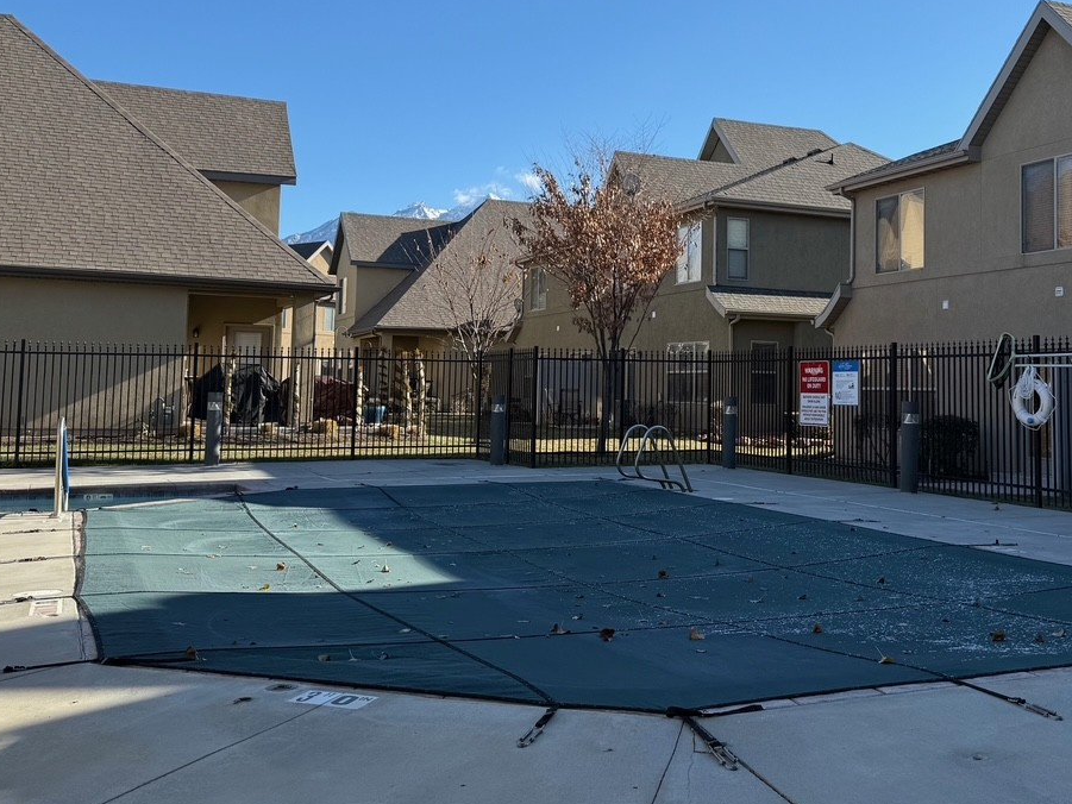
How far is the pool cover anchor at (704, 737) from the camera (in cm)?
515.2
